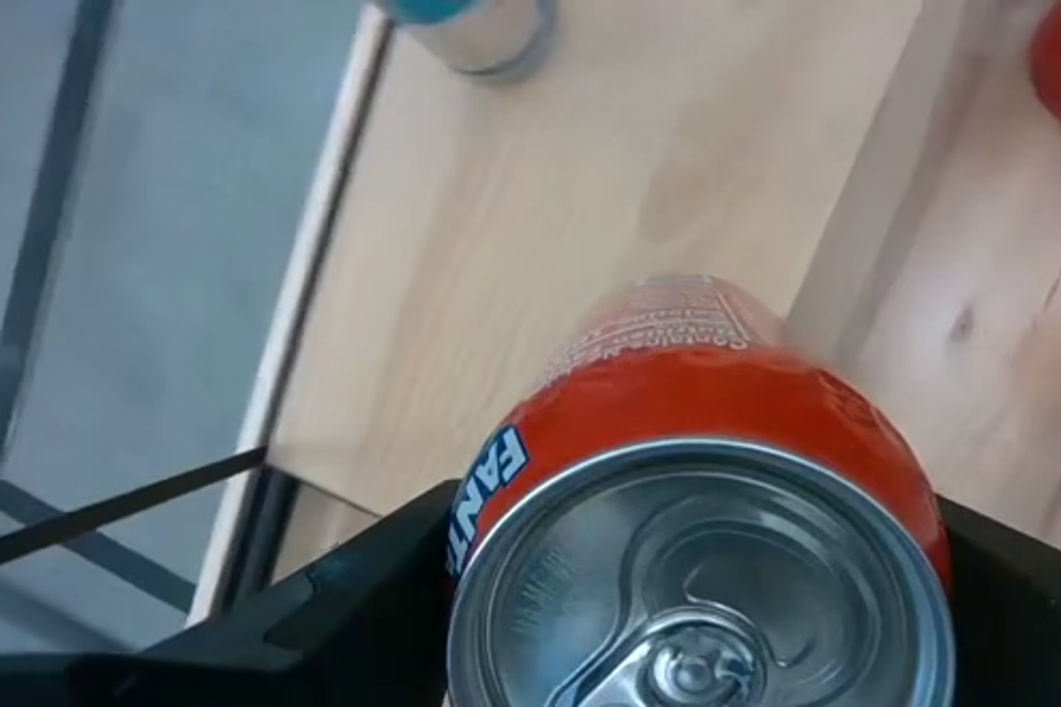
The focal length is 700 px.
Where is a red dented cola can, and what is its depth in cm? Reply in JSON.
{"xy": [701, 622], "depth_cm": 7.4}
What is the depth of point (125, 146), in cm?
132.2
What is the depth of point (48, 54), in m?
1.32
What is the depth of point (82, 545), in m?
1.46
